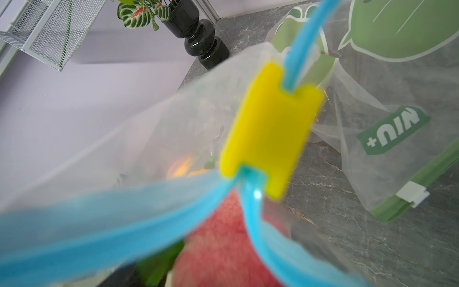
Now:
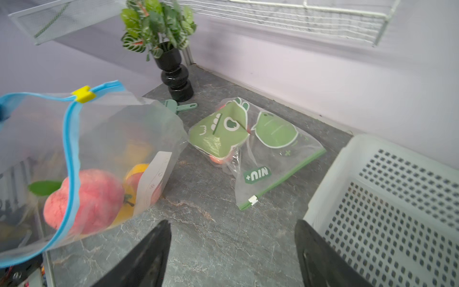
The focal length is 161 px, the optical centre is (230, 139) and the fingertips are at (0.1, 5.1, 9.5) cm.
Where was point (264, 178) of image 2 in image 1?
[413, 131]
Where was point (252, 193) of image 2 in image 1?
[399, 175]
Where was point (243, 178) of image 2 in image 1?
[357, 146]
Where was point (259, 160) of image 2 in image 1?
[386, 98]
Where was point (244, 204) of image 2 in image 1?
[385, 204]
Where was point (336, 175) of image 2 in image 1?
out of view
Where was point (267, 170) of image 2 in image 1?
[415, 112]
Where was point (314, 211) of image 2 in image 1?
out of view
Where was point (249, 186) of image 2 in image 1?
[381, 160]
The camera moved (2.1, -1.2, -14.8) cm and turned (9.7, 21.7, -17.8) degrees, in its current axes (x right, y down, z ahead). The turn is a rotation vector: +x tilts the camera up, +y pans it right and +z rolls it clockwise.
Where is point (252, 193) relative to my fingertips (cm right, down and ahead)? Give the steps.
Same point in image 1: (399, 175)
Lens distortion: small
Without the rotation = (399, 175) rotated by (-9.7, -21.7, 17.8) degrees = (293, 226)
Parallax in x = 293 - 252 = 41 px
Pixels from centre = 293 - 230 = 63 px
Depth = (focal length * move right - pixels from centre * move ahead) / parallax = (161 * 2.1 - 63 * (-14.8)) / 41 = (338.1 - (-932.4)) / 41 = 1270.5 / 41 = 31.0 cm
Right of the camera: about 4.3 cm
Down from the camera: about 9.6 cm
Offset = (right, down, depth) - fingertips = (4.3, 9.6, 31.0) - (0.1, 5.1, 9.5) = (4.2, 4.5, 21.5) cm
Between the fingers? no
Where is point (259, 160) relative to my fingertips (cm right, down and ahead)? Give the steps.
Same point in image 1: (386, 98)
Lens distortion: small
Without the rotation = (386, 98) rotated by (-9.7, -21.7, 17.8) degrees = (296, 162)
Parallax in x = 296 - 259 = 37 px
Pixels from centre = 296 - 230 = 66 px
Depth = (focal length * move right - pixels from centre * move ahead) / parallax = (161 * 2.1 - 66 * (-14.8)) / 37 = (338.1 - (-976.8)) / 37 = 1314.9 / 37 = 35.5 cm
Right of the camera: about 6.4 cm
Down from the camera: about 4.4 cm
Offset = (right, down, depth) - fingertips = (6.4, 4.4, 35.5) - (0.1, 5.1, 9.5) = (6.3, -0.7, 26.0) cm
Between the fingers? no
